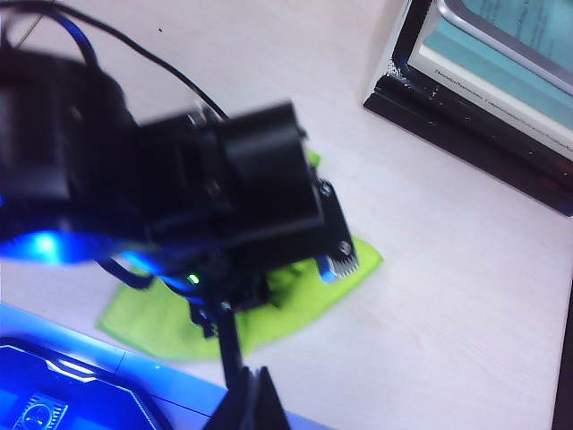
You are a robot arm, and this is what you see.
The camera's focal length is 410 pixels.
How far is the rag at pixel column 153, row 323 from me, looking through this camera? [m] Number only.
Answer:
0.347
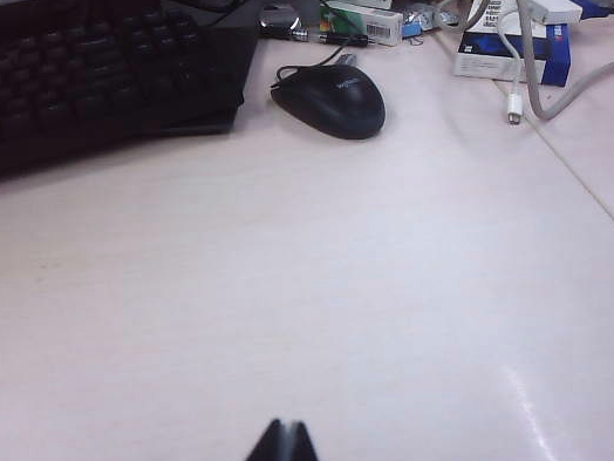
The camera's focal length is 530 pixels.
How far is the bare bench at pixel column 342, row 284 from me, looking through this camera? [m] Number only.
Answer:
0.287
